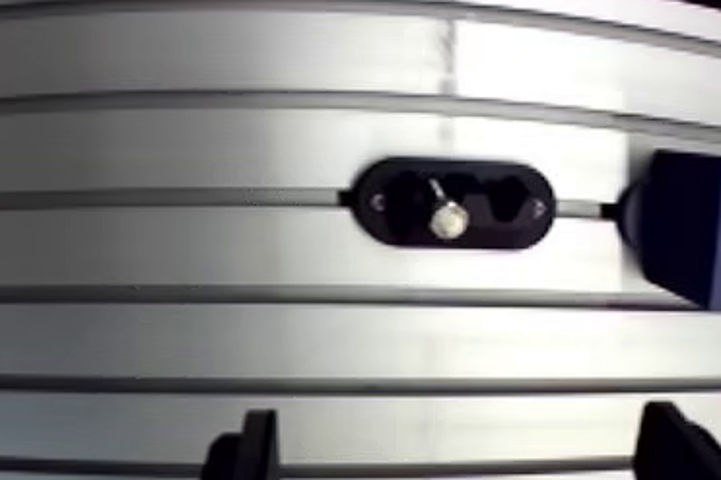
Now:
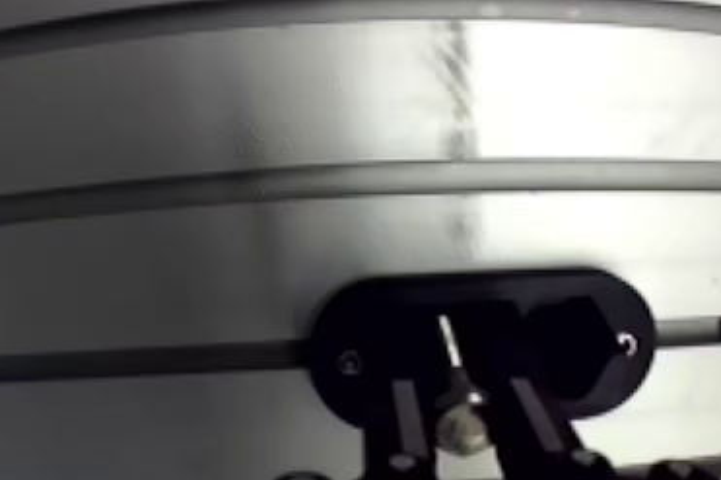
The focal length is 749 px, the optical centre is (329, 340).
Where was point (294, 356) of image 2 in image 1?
[342, 199]
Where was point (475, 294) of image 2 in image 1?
[453, 168]
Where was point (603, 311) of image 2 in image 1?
[525, 185]
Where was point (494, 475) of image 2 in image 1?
[457, 288]
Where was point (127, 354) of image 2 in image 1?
[240, 194]
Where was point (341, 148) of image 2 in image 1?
[382, 83]
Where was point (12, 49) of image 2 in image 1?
[190, 3]
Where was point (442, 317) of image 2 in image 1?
[432, 179]
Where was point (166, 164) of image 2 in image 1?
[282, 81]
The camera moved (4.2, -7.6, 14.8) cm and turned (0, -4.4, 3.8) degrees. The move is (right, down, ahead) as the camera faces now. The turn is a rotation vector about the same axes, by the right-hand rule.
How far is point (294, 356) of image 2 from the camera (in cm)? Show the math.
Same point in image 1: (342, 199)
Lens distortion: small
Without the rotation = (342, 199) rotated by (0, 4.4, -3.8) degrees = (390, 196)
Disparity in y = 196 − 356 = -160 px
Pixels from centre = 196 − 340 = -144 px
Depth = (focal length × move down − pixels from centre × move ahead) / disparity = (749 × (-7.6) − (-144) × 14.8) / (-160) = (-5692.4 − (-2131.2)) / (-160) = -3561.2 / (-160) = 22.3 cm
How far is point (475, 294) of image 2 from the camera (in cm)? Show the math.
Same point in image 1: (453, 168)
Lens distortion: small
Without the rotation = (453, 168) rotated by (0, 4.4, -3.8) degrees = (501, 155)
Disparity in y = 155 − 294 = -139 px
Pixels from centre = 155 − 340 = -185 px
Depth = (focal length × move down − pixels from centre × move ahead) / disparity = (749 × (-7.6) − (-185) × 14.8) / (-139) = (-5692.4 − (-2738)) / (-139) = -2954.4 / (-139) = 21.3 cm
